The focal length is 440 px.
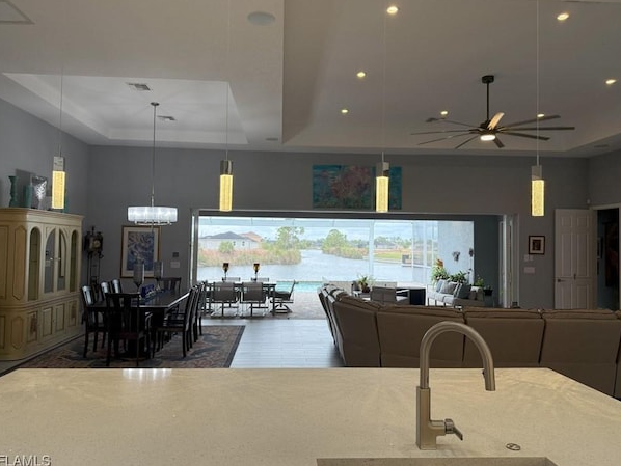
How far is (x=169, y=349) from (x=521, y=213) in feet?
23.6

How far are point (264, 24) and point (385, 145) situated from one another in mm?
5176

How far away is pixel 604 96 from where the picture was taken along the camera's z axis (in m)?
6.45

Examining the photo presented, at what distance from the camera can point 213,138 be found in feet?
27.5

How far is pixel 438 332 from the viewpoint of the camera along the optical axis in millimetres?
1307

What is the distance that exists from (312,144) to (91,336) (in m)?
5.06

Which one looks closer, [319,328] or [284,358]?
[284,358]

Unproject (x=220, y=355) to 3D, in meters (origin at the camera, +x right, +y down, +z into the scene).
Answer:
(-1.27, 1.73, 6.22)

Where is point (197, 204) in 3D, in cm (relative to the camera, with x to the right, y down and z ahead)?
(-225, -56, 874)

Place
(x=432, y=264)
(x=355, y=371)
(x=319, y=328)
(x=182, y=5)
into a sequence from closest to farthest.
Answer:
1. (x=355, y=371)
2. (x=182, y=5)
3. (x=319, y=328)
4. (x=432, y=264)

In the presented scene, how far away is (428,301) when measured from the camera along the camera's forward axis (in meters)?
12.5

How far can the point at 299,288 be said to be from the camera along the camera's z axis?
51.3 ft

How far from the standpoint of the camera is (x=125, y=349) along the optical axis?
20.2ft

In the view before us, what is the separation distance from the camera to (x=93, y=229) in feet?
27.7

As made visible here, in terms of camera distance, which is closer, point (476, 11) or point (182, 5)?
point (182, 5)

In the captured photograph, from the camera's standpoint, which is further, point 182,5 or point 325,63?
point 325,63

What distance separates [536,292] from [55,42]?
9060 mm

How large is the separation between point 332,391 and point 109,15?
11.0 ft

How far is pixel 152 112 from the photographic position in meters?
7.34

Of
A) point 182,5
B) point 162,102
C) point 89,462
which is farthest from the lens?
point 162,102

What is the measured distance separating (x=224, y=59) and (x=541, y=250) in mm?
7587

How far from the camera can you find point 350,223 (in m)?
14.7

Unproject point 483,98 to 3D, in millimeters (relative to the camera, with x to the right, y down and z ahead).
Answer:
(2531, -1978, 6470)
